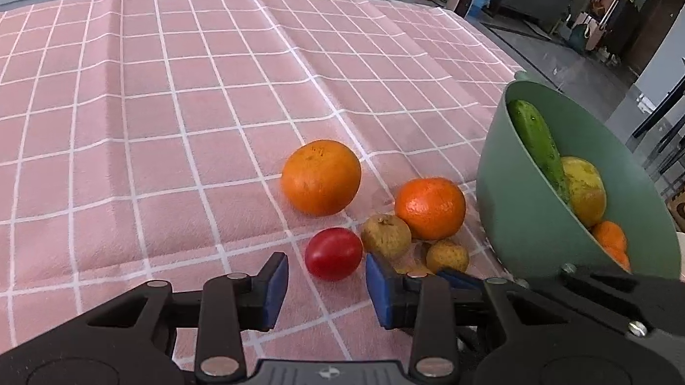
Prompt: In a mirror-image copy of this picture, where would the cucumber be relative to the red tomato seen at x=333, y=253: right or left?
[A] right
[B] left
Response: B

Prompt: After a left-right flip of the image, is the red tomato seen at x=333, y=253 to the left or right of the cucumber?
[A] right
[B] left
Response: A

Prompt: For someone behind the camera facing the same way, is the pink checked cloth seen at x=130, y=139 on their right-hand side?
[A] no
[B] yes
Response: A

